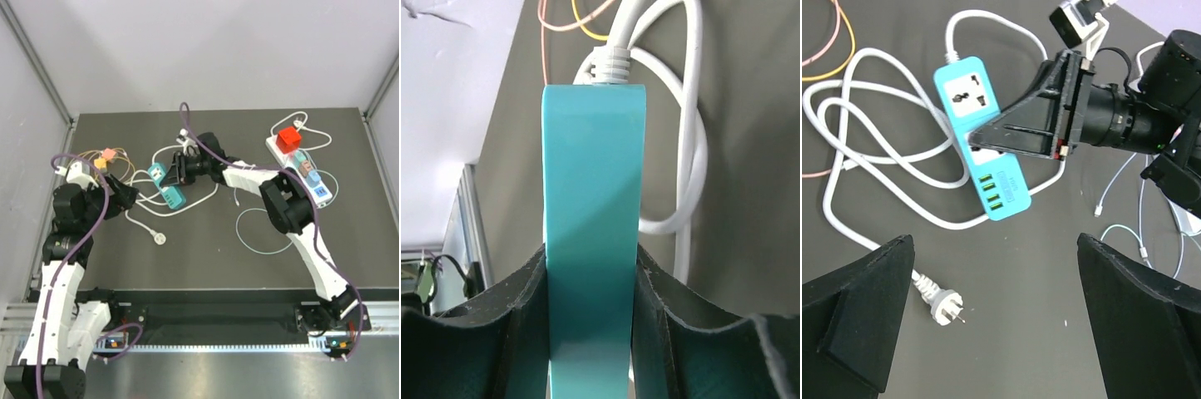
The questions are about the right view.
The fingertips would come level with the teal power strip seen at [1000, 184] after a forward move of 5.6 in.
Depth-wise, along the approach, the loose plug seen at [943, 306] lies in front of the fingers by 1.6 in.
With respect to the gripper tips, the lateral displacement of the teal power strip seen at [1000, 184] is 0.2 in right.
Measured against the claw, the loose plug seen at [943, 306] lies left.
